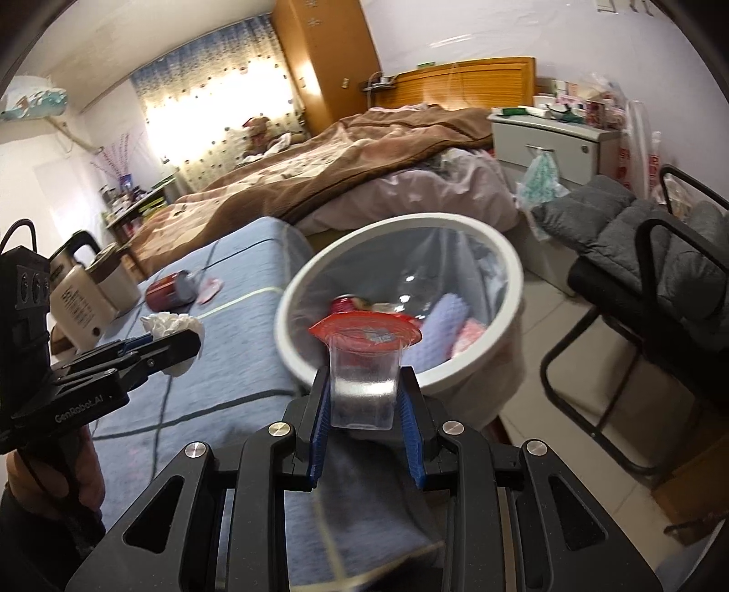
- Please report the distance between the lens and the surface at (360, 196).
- About 72.0 cm.
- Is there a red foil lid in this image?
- Yep.
